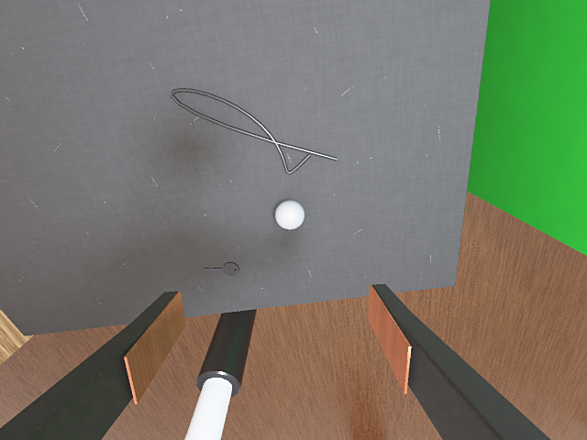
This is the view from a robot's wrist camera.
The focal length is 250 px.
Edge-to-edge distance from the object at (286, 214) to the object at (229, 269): 11.0 cm
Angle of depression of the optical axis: 65°
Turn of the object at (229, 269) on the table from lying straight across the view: 10°
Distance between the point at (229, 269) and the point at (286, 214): 15.1 cm
